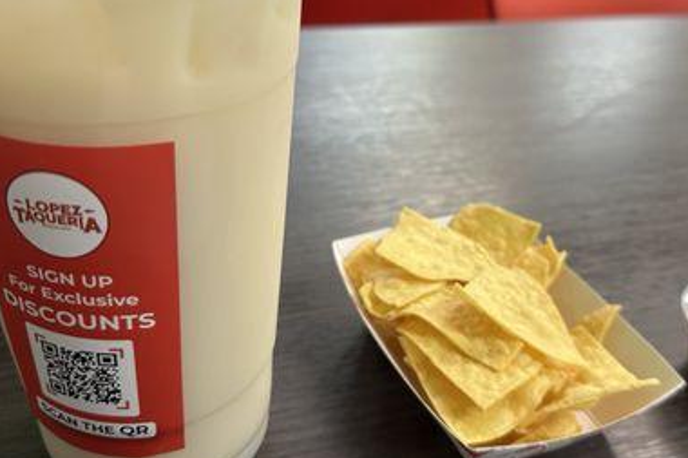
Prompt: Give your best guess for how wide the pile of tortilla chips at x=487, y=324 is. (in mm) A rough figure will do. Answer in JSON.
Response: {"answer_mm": 77}

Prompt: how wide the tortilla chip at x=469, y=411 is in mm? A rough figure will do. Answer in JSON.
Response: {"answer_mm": 49}

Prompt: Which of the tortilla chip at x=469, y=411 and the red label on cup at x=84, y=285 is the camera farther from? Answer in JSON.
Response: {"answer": "tortilla chip"}

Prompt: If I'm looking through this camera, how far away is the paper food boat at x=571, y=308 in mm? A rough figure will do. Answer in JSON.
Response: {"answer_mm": 463}

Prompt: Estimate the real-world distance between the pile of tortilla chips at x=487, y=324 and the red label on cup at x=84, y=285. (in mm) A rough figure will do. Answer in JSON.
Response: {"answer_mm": 164}

